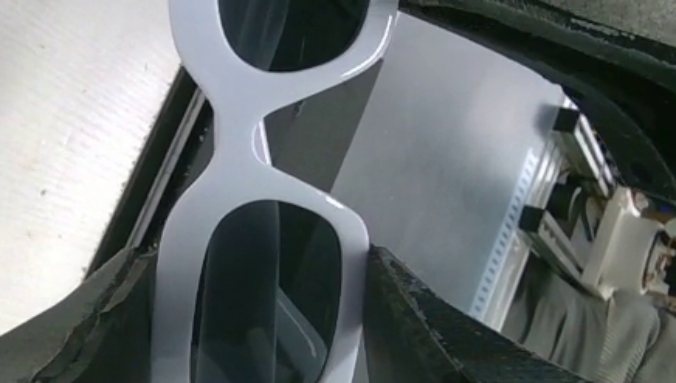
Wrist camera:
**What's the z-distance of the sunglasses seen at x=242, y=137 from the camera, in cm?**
13.0

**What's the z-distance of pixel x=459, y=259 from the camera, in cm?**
70.4

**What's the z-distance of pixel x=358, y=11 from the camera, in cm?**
13.3

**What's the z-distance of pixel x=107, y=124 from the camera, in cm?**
30.8

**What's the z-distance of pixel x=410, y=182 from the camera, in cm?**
57.9

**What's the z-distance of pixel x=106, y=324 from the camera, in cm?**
9.5

